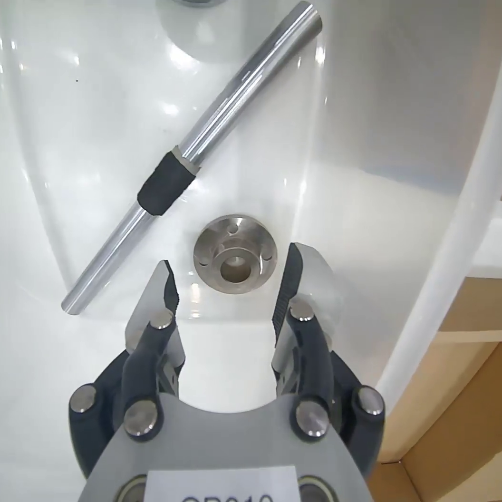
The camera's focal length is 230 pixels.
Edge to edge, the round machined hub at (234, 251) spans 5.9 centimetres.
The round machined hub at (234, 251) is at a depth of 15.8 centimetres.
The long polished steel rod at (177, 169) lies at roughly 12.8 centimetres from the camera.
